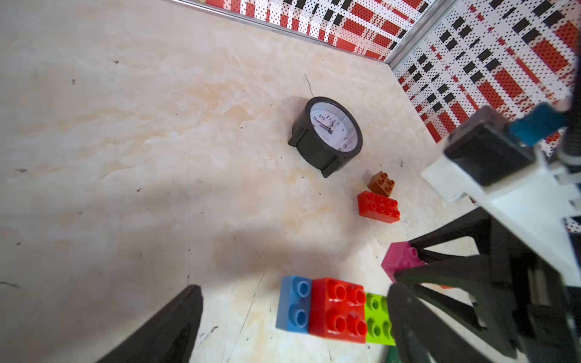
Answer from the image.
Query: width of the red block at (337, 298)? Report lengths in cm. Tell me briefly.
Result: I'd say 3.8 cm.
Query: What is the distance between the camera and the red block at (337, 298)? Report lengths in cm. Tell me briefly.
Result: About 13.4 cm.
